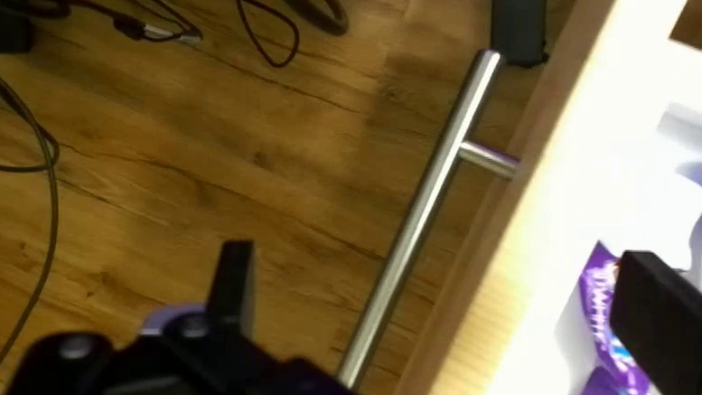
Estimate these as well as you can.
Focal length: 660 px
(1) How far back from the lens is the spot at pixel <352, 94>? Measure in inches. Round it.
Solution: 40 inches
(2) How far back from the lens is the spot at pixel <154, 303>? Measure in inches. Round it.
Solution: 44 inches
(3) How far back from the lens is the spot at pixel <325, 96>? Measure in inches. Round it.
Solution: 40 inches
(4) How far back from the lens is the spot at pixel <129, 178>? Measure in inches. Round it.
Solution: 43 inches
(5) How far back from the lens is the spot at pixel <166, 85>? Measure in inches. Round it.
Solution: 42 inches
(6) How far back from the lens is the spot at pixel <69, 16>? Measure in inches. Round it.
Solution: 42 inches
